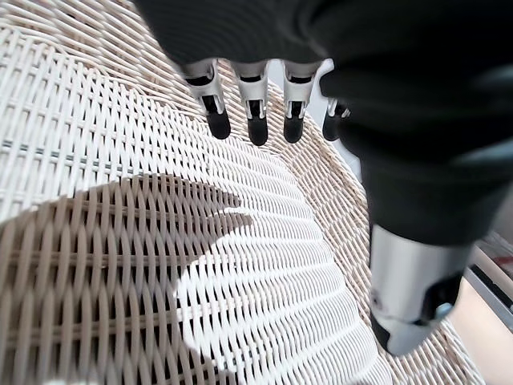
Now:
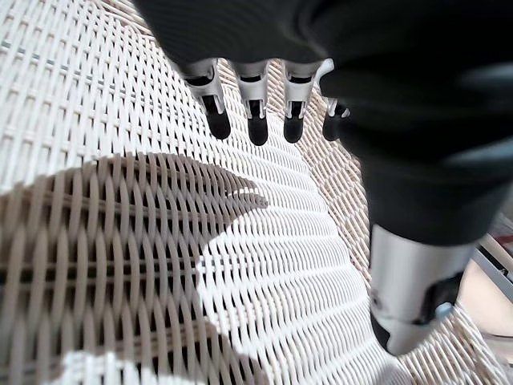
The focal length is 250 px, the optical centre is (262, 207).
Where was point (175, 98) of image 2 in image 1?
[181, 163]
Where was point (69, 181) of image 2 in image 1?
[77, 302]
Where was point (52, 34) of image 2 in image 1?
[55, 118]
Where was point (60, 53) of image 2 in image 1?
[64, 139]
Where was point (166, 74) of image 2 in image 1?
[172, 136]
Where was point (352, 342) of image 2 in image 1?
out of view
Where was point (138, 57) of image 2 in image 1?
[144, 123]
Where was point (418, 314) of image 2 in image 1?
on the gripper
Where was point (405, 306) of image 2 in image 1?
on the gripper
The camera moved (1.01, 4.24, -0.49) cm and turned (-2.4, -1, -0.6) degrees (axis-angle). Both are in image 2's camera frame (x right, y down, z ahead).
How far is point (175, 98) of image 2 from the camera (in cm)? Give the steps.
Same point in image 1: (181, 163)
Lens distortion: small
Corrected for the turn = (181, 163) rotated by (2.4, 1, 0.6) degrees = (186, 152)
Shift in y = 152 − 98 = 54 px
Pixels from centre = 152 − 207 = -55 px
Depth = (focal length × move down − pixels from centre × move ahead) / shift = (250 × 4.24 − (-55) × (-0.49)) / 54 = (1060 − 26.95) / 54 = 1033.05 / 54 = 19.1 cm
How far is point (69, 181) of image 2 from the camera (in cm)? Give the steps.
Same point in image 1: (77, 302)
Lens distortion: small
Corrected for the turn = (77, 302) rotated by (2.4, 1, 0.6) degrees = (85, 287)
Shift in y = 287 − 181 = 106 px
Pixels from centre = 287 − 207 = 80 px
Depth = (focal length × move down − pixels from centre × move ahead) / shift = (250 × 4.24 − 80 × (-0.49)) / 106 = (1060 − (-39.2)) / 106 = 1099.2 / 106 = 10.4 cm
